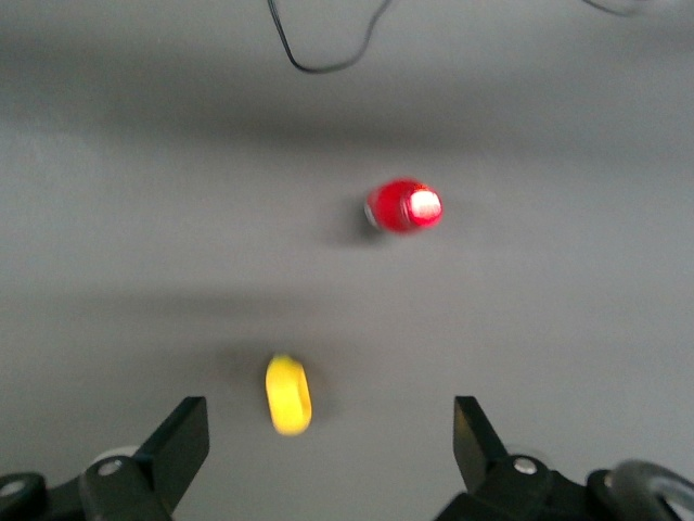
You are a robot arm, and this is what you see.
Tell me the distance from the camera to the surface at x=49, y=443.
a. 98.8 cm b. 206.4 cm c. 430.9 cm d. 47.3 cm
d
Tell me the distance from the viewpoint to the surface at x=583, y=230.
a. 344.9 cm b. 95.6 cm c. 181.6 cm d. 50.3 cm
d
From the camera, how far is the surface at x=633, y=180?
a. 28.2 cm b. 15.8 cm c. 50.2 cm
c
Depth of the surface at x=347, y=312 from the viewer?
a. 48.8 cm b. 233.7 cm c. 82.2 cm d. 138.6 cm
a
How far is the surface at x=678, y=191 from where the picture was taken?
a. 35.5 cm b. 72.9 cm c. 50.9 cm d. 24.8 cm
c
